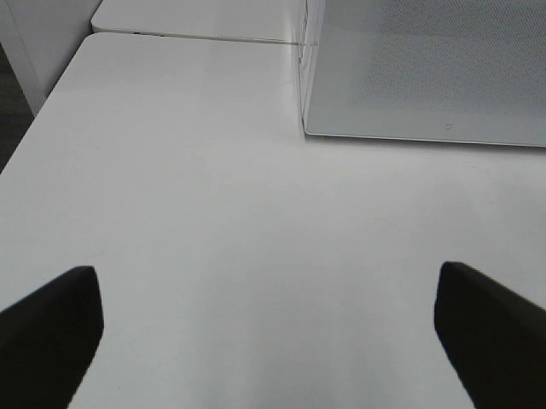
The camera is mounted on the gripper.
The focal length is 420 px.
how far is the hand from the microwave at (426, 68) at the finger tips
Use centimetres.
Around 37.8 cm to the microwave at (426, 68).
